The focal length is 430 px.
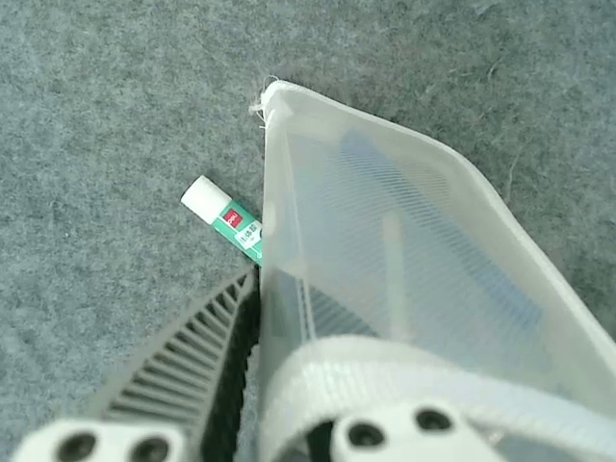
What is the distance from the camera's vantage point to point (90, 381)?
256 millimetres

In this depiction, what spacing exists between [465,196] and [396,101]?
0.232 ft

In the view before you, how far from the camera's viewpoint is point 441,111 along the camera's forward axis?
0.27 metres

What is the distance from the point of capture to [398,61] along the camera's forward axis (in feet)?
0.85

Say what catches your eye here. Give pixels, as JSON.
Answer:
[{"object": "translucent mesh pouch", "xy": [404, 250]}]

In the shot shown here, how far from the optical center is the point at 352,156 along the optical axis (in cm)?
24.3

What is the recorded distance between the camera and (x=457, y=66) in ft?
0.86

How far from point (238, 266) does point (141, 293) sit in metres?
0.06

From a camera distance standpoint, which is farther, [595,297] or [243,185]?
[595,297]

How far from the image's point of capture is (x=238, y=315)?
111 millimetres

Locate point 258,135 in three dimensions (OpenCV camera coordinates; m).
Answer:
(-0.028, -0.056, 0.254)

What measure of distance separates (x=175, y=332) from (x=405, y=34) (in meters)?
0.23

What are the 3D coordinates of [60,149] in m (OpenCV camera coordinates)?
(-0.137, -0.045, 0.243)

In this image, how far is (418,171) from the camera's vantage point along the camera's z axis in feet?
0.83

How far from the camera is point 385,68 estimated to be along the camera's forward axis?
25.9 cm

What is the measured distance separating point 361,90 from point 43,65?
177 mm
